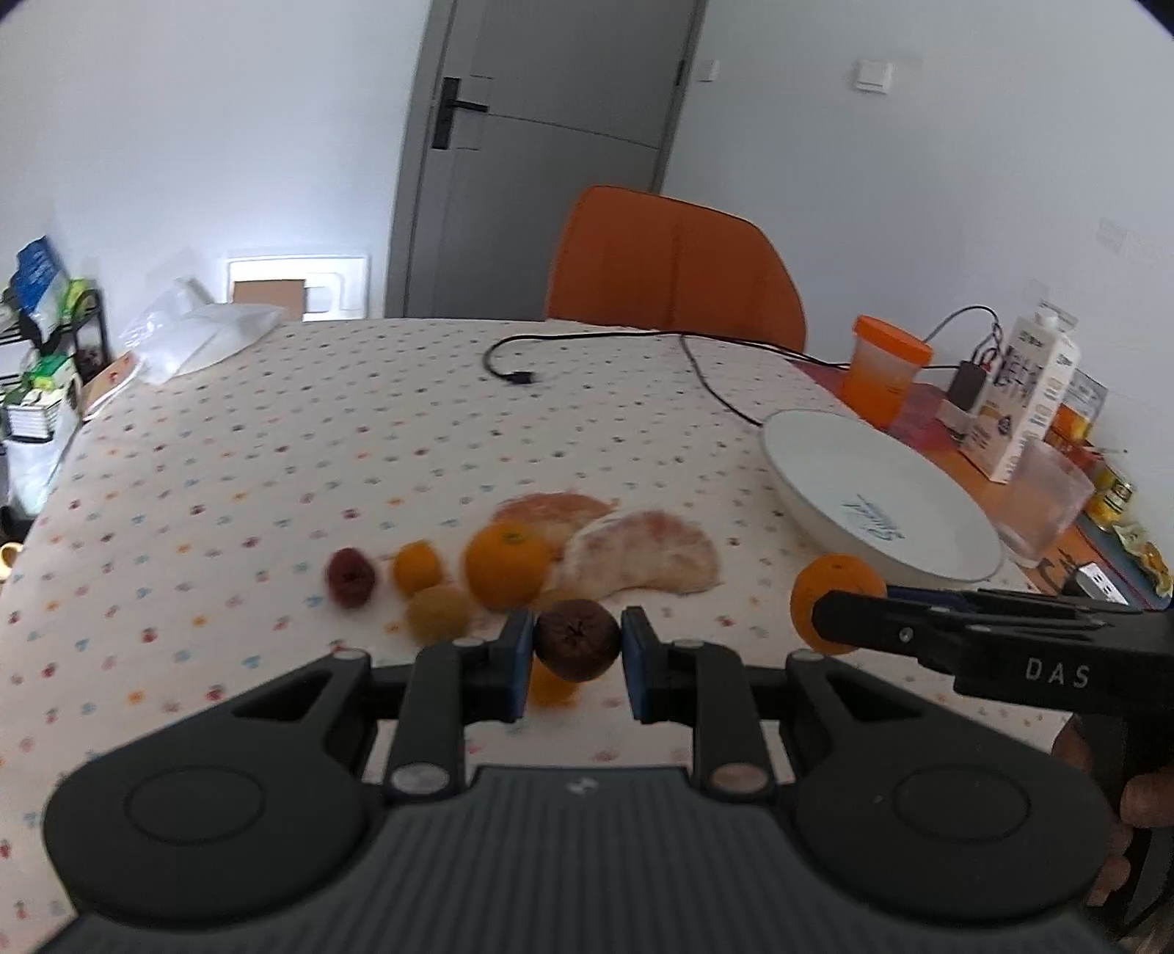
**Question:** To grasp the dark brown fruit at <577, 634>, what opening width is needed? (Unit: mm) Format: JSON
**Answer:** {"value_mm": 22}

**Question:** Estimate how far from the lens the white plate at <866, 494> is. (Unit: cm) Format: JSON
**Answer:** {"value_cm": 39.9}

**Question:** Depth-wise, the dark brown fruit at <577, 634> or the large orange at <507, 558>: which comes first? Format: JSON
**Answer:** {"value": "dark brown fruit"}

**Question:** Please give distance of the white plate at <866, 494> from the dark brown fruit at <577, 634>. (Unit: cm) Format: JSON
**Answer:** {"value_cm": 35.2}

